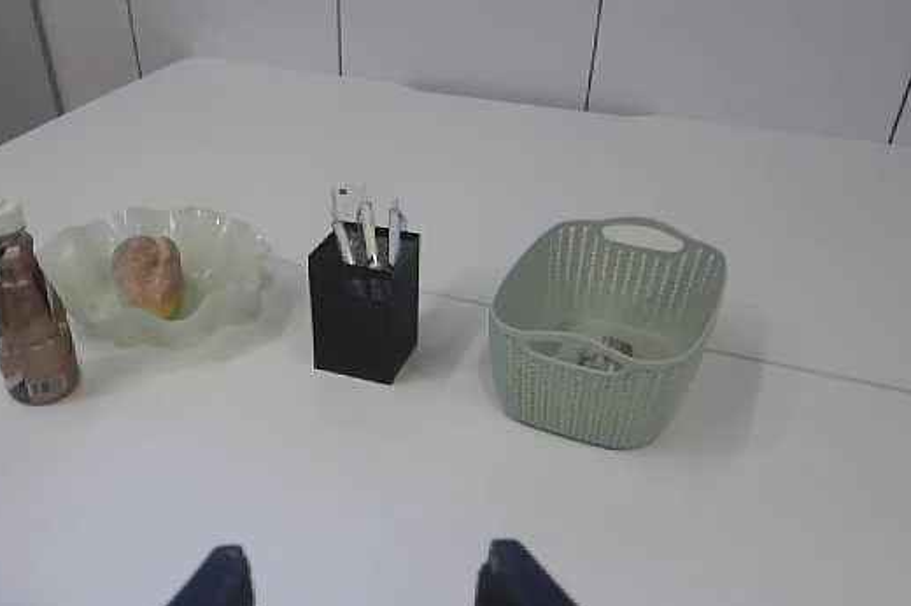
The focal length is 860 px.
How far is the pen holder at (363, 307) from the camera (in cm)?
73.7
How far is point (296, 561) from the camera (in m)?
0.558
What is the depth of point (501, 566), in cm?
10.9
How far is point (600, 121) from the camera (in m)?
1.212
